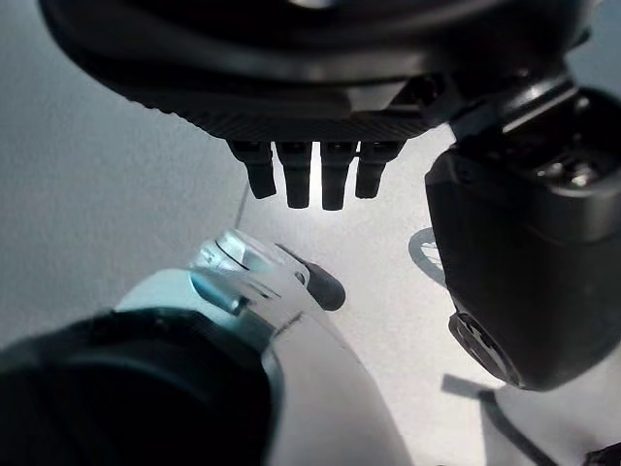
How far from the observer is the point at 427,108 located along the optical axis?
0.061 metres

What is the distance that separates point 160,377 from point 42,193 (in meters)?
0.624

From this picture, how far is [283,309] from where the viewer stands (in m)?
0.174

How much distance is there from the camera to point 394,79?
2.10 inches

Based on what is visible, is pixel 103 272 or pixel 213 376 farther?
pixel 103 272

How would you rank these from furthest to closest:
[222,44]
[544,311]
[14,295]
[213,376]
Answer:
[14,295] → [213,376] → [544,311] → [222,44]

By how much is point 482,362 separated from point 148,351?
0.401ft

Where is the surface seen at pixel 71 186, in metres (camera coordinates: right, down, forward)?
(-0.452, -0.102, 0.523)

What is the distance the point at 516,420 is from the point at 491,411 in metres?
0.041

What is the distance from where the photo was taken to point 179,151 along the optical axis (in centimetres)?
53.1

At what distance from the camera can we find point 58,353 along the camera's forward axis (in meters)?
0.099

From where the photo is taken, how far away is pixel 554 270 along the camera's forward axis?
60mm

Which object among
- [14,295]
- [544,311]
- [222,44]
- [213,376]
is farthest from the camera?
[14,295]

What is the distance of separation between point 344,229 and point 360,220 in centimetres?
3.3

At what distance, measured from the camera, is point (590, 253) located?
0.179 feet

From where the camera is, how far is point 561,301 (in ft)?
0.208

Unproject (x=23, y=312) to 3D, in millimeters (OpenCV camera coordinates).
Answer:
(-529, 119, 510)

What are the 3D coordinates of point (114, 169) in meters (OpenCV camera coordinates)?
(-0.377, -0.134, 0.527)

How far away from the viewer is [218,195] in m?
0.530

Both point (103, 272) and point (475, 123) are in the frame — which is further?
point (103, 272)

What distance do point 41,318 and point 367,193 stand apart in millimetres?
649

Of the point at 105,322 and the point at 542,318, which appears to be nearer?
the point at 542,318

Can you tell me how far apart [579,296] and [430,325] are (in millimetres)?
514
